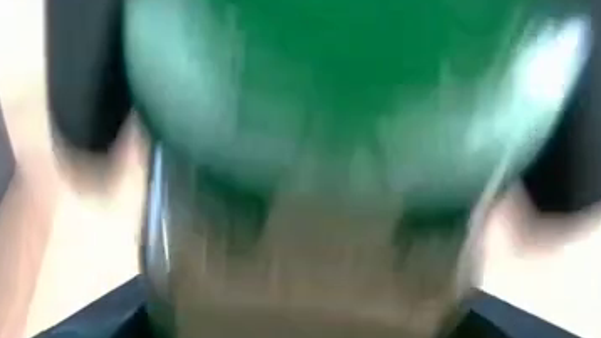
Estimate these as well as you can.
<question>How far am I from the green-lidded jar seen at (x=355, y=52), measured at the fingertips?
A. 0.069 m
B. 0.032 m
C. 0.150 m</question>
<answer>A</answer>
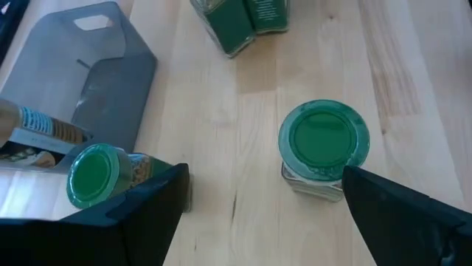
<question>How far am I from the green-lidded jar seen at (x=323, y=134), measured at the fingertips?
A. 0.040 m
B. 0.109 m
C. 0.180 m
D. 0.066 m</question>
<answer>A</answer>
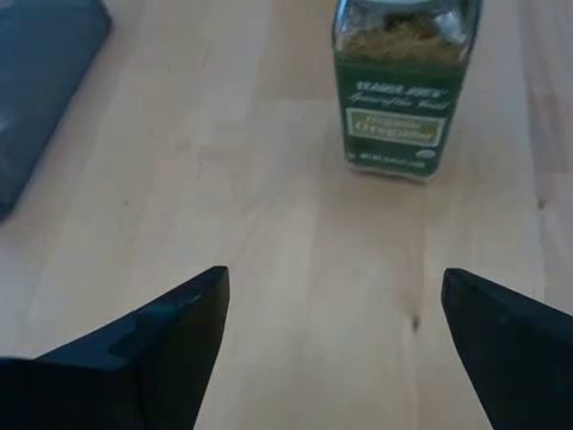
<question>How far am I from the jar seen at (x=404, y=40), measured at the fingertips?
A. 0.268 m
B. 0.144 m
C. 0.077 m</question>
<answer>C</answer>
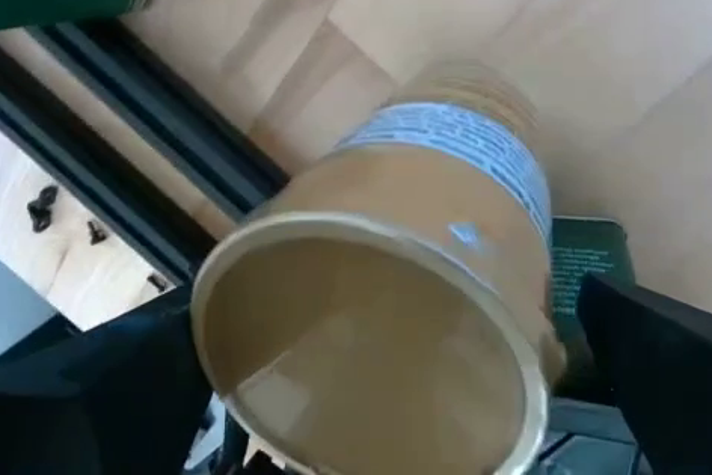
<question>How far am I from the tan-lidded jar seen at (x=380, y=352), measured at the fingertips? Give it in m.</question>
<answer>0.019 m</answer>
